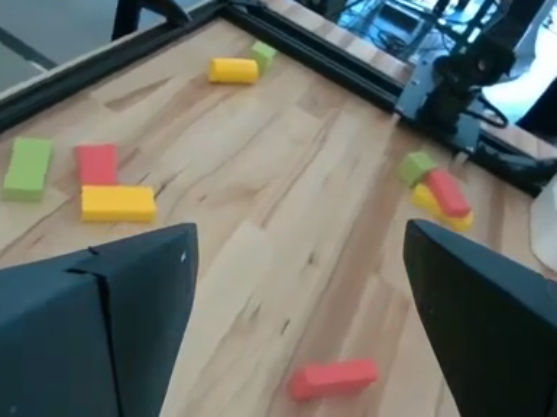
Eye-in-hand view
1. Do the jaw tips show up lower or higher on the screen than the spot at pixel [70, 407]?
higher
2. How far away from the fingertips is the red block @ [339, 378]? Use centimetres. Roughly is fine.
~27 centimetres
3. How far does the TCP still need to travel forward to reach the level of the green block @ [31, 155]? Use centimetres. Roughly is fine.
~28 centimetres
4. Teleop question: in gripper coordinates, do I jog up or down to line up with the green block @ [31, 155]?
down
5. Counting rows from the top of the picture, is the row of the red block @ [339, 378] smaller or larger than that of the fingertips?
larger
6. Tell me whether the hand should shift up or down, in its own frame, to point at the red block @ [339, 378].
down
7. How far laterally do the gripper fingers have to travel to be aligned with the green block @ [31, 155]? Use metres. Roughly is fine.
left: 0.21 metres
